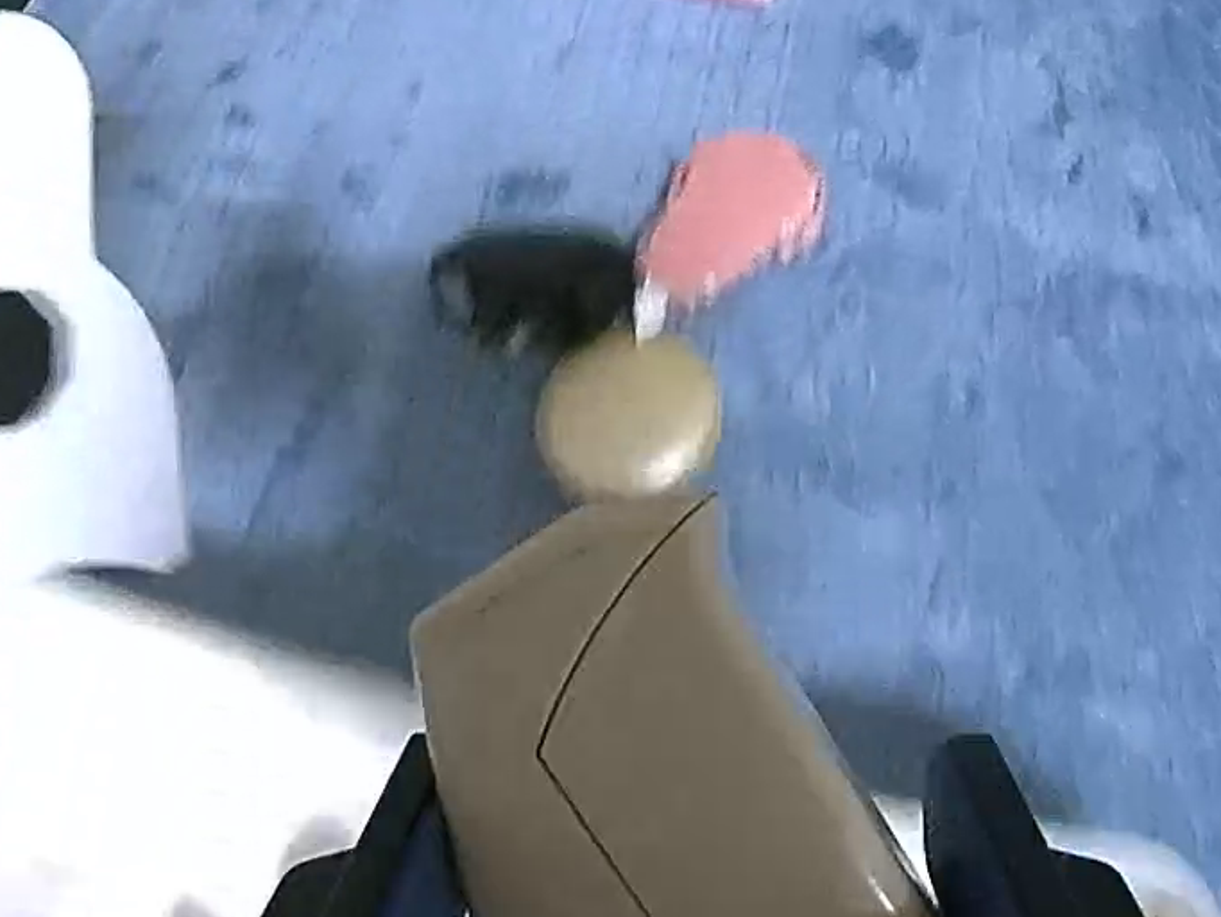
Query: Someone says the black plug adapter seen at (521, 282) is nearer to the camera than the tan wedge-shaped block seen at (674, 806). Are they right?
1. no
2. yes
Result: 1. no
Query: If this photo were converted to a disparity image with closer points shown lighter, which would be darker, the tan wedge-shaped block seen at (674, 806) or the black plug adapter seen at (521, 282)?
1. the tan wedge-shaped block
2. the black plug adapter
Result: 2. the black plug adapter
